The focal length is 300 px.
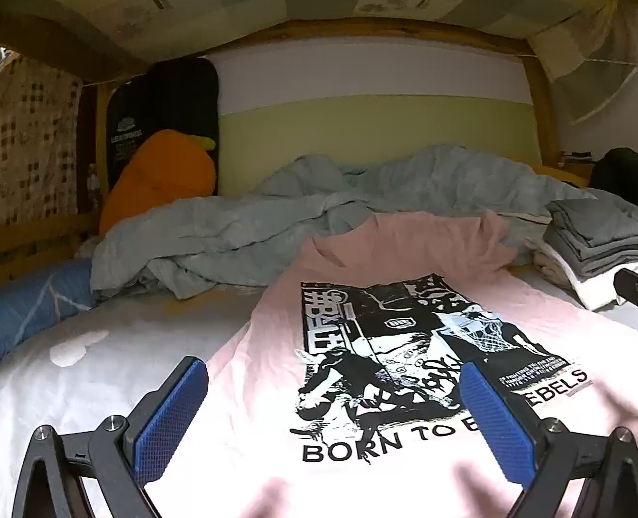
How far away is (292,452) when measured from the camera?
0.163 meters

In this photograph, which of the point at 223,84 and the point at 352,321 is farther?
the point at 223,84

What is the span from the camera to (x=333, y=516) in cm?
11.2

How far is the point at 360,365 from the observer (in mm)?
267

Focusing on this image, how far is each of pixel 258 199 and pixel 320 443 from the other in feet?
2.336

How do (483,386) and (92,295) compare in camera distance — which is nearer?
(483,386)

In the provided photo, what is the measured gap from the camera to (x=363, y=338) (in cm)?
32.4

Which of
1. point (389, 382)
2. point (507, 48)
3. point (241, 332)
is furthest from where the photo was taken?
point (507, 48)

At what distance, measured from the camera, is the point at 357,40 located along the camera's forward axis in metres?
0.972

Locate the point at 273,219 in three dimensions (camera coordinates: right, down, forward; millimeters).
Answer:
(-107, -92, 685)

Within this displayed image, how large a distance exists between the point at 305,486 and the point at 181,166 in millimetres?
1015

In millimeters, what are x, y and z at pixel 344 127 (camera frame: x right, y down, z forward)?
(93, -494, 1042)

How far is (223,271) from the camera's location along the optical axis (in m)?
0.620

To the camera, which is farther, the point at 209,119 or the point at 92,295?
the point at 209,119

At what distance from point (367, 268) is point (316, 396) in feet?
1.139

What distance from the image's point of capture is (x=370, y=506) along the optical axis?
116 millimetres

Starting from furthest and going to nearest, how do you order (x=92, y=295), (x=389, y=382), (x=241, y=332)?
(x=92, y=295) > (x=241, y=332) > (x=389, y=382)

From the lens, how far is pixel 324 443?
0.170m

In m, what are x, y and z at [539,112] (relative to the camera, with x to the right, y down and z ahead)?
(1.039, -0.725, 1.011)

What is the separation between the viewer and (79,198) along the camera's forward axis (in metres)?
0.887

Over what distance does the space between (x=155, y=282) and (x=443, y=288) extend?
0.566m

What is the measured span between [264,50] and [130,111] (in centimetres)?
59.3

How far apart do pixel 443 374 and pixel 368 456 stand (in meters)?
0.108
